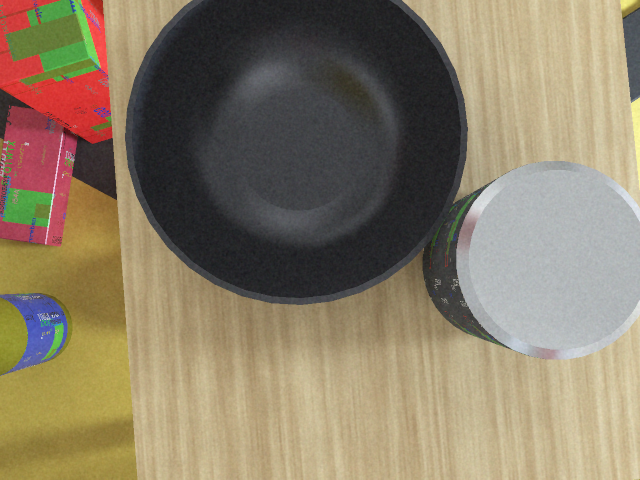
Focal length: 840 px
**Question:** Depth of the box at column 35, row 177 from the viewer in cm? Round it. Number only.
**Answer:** 71

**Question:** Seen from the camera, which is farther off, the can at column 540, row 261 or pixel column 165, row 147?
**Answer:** pixel column 165, row 147

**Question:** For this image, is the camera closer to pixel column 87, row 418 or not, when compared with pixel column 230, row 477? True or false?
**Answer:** false

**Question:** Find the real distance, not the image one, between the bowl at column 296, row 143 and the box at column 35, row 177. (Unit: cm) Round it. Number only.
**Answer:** 37

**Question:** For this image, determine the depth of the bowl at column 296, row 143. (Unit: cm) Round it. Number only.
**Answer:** 42

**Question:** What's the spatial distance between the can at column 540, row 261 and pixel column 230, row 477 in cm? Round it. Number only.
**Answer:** 20

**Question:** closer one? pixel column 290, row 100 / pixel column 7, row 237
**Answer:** pixel column 290, row 100

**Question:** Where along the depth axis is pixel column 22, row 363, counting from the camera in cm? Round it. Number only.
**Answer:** 65

